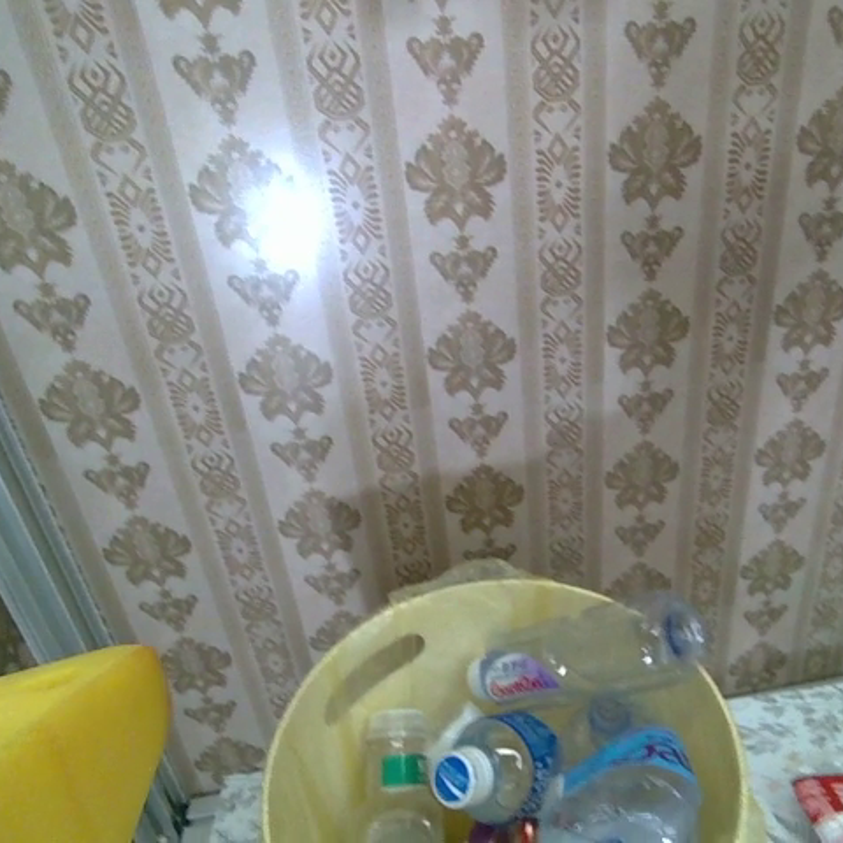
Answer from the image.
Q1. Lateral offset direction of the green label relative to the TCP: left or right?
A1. Easy: left.

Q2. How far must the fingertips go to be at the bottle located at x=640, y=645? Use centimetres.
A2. 32.5 cm away.

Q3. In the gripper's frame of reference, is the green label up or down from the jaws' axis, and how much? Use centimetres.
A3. Roughly 32.9 cm down.

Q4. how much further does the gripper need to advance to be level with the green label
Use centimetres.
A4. Approximately 23.2 cm.

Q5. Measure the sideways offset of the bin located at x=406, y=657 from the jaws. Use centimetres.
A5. 6.5 cm left, roughly.

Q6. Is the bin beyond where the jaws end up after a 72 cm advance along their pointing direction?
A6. no

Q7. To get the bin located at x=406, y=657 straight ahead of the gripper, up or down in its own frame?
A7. Shift down.

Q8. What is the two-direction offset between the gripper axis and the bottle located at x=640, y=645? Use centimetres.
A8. You'd move 8.2 cm right and 21.6 cm down.

